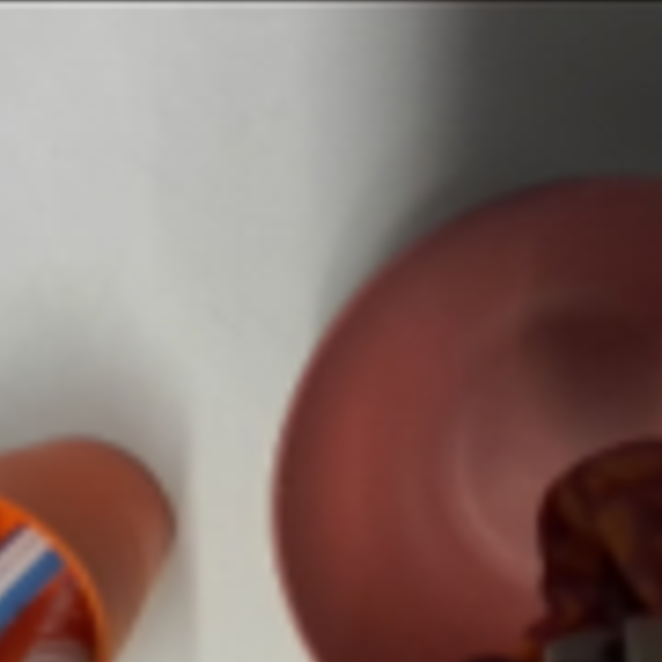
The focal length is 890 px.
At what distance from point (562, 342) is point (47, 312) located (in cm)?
15.9

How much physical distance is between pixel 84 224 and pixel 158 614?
12.8 centimetres

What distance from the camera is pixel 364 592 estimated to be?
0.253 metres

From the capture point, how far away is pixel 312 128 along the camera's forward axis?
279mm

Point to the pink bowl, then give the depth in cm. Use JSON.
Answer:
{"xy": [489, 430], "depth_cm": 27.8}

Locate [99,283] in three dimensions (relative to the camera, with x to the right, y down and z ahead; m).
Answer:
(-0.069, -0.013, 0.295)

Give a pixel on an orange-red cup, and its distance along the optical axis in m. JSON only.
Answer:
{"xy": [106, 518], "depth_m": 0.250}

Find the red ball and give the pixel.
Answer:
(658, 533)

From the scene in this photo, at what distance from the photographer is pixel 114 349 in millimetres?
297

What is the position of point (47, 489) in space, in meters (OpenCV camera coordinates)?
(-0.071, 0.041, 0.240)

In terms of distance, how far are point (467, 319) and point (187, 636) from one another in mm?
146

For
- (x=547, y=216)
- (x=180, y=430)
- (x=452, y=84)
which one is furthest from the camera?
(x=180, y=430)

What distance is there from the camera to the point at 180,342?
29.3 cm

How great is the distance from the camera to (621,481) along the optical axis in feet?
0.473

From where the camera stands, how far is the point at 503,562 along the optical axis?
28.3 cm

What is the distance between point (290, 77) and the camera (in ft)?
0.915

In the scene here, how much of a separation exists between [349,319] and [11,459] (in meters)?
0.102

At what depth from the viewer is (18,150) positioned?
0.965ft

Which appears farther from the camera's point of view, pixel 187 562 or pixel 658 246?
pixel 187 562

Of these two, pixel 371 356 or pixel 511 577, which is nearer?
pixel 371 356
